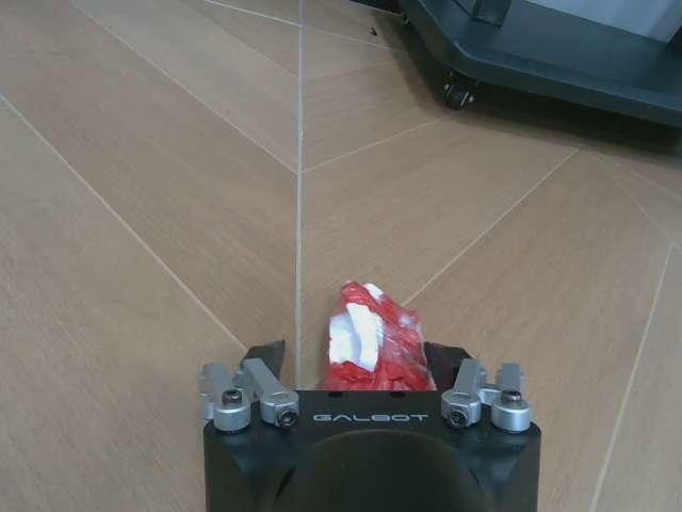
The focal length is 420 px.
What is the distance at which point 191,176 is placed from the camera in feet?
0.90

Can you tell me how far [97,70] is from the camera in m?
0.33

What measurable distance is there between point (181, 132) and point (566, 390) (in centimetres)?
30.2

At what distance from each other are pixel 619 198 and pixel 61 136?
1.608 feet

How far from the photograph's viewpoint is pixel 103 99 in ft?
1.01

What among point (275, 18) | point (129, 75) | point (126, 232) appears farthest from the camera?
point (275, 18)

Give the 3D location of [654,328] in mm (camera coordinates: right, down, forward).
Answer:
(224, 48, 288)

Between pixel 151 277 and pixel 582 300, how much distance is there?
10.90 inches

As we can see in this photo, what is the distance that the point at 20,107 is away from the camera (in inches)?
10.86

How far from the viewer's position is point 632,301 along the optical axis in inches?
11.90

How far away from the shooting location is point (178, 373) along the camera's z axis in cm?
18.6

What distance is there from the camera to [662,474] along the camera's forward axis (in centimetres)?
21.0

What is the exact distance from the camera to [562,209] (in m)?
0.37

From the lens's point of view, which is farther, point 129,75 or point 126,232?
point 129,75

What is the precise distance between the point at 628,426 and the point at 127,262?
0.928 feet

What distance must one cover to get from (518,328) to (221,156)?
0.23 metres

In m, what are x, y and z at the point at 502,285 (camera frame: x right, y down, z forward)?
(0.112, 0.017, 0.277)

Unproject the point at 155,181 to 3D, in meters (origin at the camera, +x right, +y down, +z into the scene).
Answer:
(-0.114, -0.049, 0.262)

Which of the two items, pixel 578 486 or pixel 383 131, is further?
pixel 383 131

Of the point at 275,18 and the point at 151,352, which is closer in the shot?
the point at 151,352

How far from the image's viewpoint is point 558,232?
342 mm

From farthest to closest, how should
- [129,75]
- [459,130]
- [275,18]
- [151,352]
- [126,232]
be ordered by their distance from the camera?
[275,18], [459,130], [129,75], [126,232], [151,352]

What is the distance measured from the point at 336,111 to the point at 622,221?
0.29 meters
